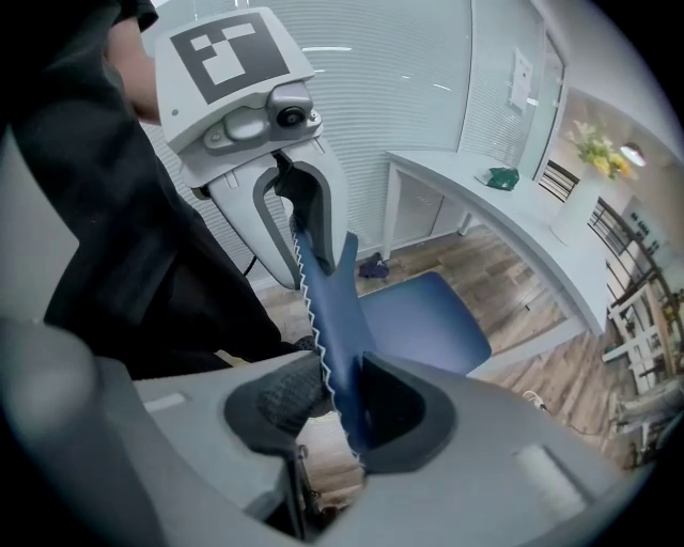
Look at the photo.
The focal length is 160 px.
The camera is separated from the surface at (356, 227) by one thousand fourteen millimetres.
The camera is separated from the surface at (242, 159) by eighty-three millimetres.
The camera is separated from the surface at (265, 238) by one hundred five millimetres.
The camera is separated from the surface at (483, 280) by one thousand seventy-four millimetres.
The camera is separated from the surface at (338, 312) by one hundred thirty-two millimetres.
